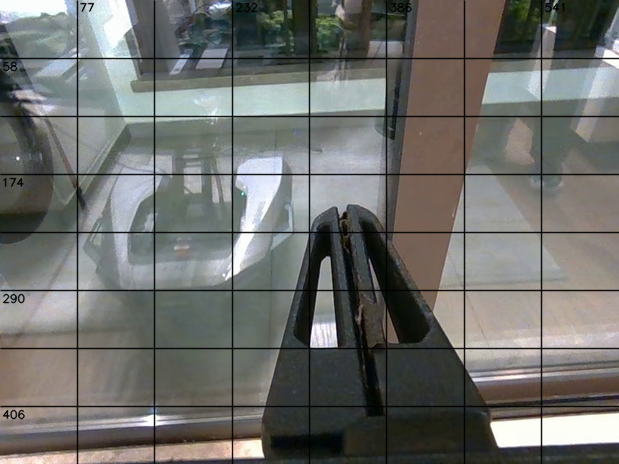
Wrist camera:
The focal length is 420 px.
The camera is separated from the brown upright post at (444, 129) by 50.8 cm.
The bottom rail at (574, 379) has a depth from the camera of 119.8 cm.
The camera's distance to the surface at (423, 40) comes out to 43.7 cm.
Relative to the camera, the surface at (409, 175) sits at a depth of 55.4 cm.
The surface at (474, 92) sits 47.7 cm from the camera.
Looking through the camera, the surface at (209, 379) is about 106.5 cm away.
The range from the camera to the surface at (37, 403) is 110.3 cm.
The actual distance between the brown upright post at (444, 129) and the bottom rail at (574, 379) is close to 107.2 cm.
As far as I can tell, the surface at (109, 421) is 113.3 cm from the camera.
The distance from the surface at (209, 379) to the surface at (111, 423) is 31.0 cm.
